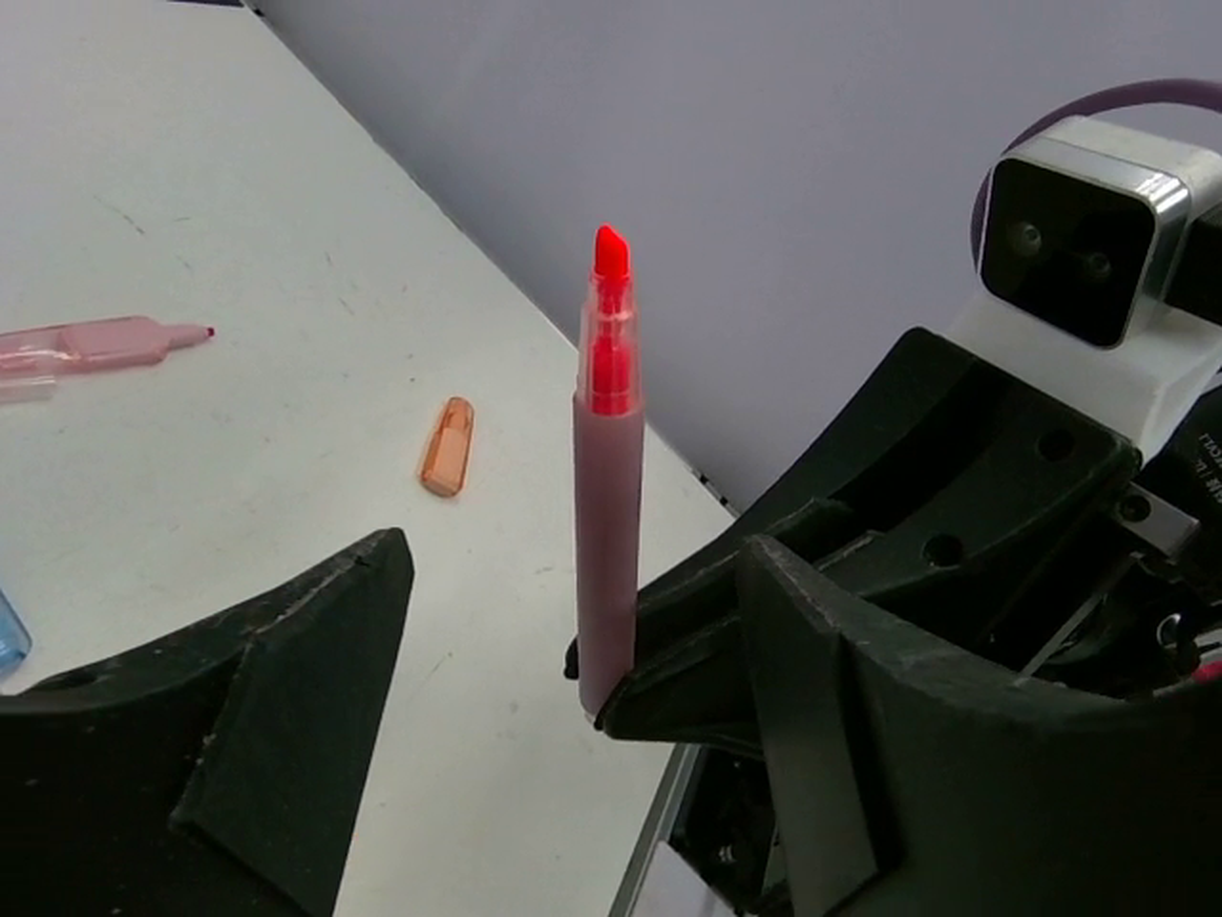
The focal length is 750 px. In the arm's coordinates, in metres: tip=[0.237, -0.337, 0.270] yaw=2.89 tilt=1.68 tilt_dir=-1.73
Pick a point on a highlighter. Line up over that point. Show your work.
Highlighter: at (611, 516)
Going straight down, the gripper lands at: (172, 884)
Gap right in the picture ≈ -0.008 m (as if seen from straight overhead; perspective puts the point's pixel right of the landing spot)
Gap up in the picture ≈ -0.012 m (as if seen from straight overhead; perspective puts the point's pixel above the landing spot)
Picture right, in the arm's axes = (cos(yaw), sin(yaw)) = (cos(2.89), sin(2.89)) = (-0.969, 0.249)
Picture up, in the arm's axes = (-sin(yaw), cos(yaw)) = (-0.249, -0.969)
Move = gap right × picture right + gap up × picture up = -0.008 × (-0.969, 0.249) + (-0.012) × (-0.249, -0.969) = (0.011, 0.010) m
Target = tip + move = (0.237, -0.337) + (0.011, 0.010) = (0.248, -0.327) m
Distance to move = √(0.011² + 0.010²) = 0.015 m
Lined up before the move (within 0.02 m)? 0.015 < 0.02, so yes
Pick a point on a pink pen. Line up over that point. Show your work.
Pink pen: at (96, 346)
Going straight down, the gripper lands at: (172, 884)
Gap right in the picture ≈ -0.135 m
Gap up in the picture ≈ 0.214 m
Picture right, in the arm's axes = (cos(yaw), sin(yaw)) = (cos(2.89), sin(2.89)) = (-0.969, 0.249)
Picture up, in the arm's axes = (-sin(yaw), cos(yaw)) = (-0.249, -0.969)
Move = gap right × picture right + gap up × picture up = -0.135 × (-0.969, 0.249) + 0.214 × (-0.249, -0.969) = (0.078, -0.241) m
Target = tip + move = (0.237, -0.337) + (0.078, -0.241) = (0.315, -0.578) m
Distance to move = √(0.078² + (-0.241)²) = 0.253 m
Lined up before the move (within 0.02 m)? 0.253 ≥ 0.02, so no
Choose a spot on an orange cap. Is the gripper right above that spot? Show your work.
Orange cap: at (445, 446)
Going straight down, the gripper lands at: (172, 884)
Gap right in the picture ≈ 0.057 m
Gap up in the picture ≈ 0.272 m
Picture right, in the arm's axes = (cos(yaw), sin(yaw)) = (cos(2.89), sin(2.89)) = (-0.969, 0.249)
Picture up, in the arm's axes = (-sin(yaw), cos(yaw)) = (-0.249, -0.969)
Move = gap right × picture right + gap up × picture up = 0.057 × (-0.969, 0.249) + 0.272 × (-0.249, -0.969) = (-0.123, -0.249) m
Target = tip + move = (0.237, -0.337) + (-0.123, -0.249) = (0.114, -0.586) m
Distance to move = √((-0.123)² + (-0.249)²) = 0.278 m
Lined up (within 0.02 m)? 0.278 ≥ 0.02, so no
